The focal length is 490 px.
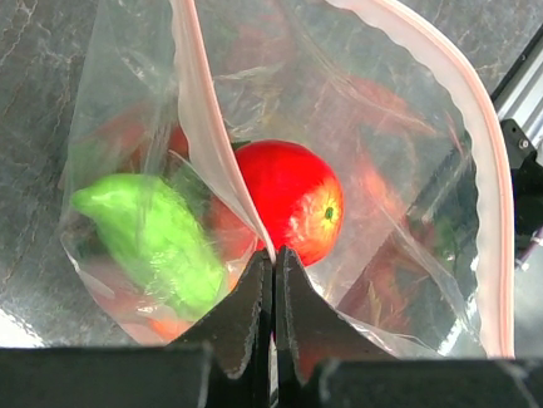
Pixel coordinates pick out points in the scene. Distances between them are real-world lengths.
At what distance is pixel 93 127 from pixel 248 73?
5.64 inches

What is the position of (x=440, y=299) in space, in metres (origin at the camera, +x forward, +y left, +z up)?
(0.530, -0.183, -0.103)

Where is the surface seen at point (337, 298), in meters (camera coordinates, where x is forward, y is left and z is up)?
(0.484, -0.065, -0.092)

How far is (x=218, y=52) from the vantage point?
432 mm

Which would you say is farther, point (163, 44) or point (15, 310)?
point (163, 44)

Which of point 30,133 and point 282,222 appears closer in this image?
point 282,222

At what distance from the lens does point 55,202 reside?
0.387m

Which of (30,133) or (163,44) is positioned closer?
(30,133)

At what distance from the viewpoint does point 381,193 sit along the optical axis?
505mm

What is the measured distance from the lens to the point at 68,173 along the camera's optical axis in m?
0.390

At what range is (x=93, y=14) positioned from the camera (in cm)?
39.5

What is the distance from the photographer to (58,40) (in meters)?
0.386

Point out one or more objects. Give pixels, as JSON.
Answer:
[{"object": "zipper", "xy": [374, 16]}]

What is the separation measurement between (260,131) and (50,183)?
18.1 centimetres

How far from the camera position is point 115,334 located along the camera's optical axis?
40.5 centimetres

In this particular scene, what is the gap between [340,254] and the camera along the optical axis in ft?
1.590

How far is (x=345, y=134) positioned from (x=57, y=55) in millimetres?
267

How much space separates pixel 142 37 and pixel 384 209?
0.930 feet
